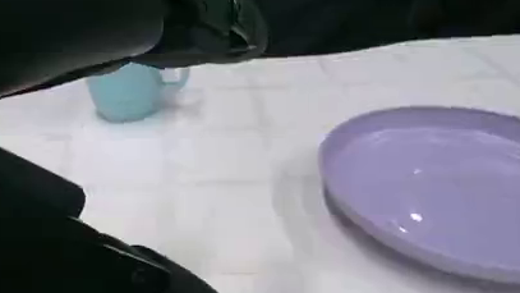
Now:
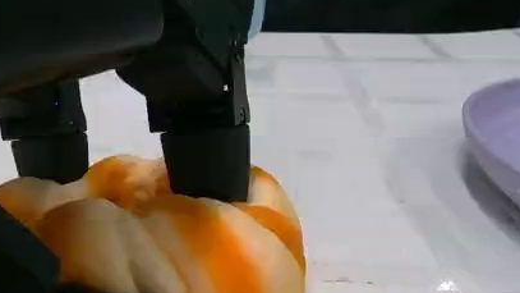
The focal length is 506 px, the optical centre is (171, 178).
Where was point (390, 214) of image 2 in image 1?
[272, 223]
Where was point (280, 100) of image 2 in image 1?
[206, 133]
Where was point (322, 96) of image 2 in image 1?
[237, 127]
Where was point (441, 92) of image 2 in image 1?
[323, 116]
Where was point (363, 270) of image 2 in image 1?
[250, 264]
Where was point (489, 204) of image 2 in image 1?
[335, 210]
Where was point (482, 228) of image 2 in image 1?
[327, 228]
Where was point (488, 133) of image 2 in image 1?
[341, 158]
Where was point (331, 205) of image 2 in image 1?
[235, 220]
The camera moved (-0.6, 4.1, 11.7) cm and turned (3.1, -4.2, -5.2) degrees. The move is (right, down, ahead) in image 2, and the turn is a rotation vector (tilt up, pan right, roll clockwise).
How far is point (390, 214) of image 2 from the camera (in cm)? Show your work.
Same point in image 1: (272, 223)
Lens distortion: small
Without the rotation = (272, 223) rotated by (-3.1, 4.2, 5.2) degrees = (306, 263)
Disparity in x = 306 − 390 = -84 px
Pixels from centre = 306 − 171 = 135 px
Depth = (focal length × move right − pixels from centre × move ahead) / disparity = (506 × (-0.6) − 135 × 11.7) / (-84) = (-303.6 − 1579.5) / (-84) = -1883.1 / (-84) = 22.4 cm
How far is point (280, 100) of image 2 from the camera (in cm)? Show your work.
Same point in image 1: (206, 133)
Lens distortion: small
Without the rotation = (206, 133) rotated by (-3.1, 4.2, 5.2) degrees = (246, 165)
Disparity in y = 165 − 100 = 65 px
Pixels from centre = 165 − 178 = -13 px
Depth = (focal length × move down − pixels from centre × move ahead) / disparity = (506 × 4.1 − (-13) × 11.7) / 65 = (2074.6 − (-152.1)) / 65 = 2226.7 / 65 = 34.3 cm
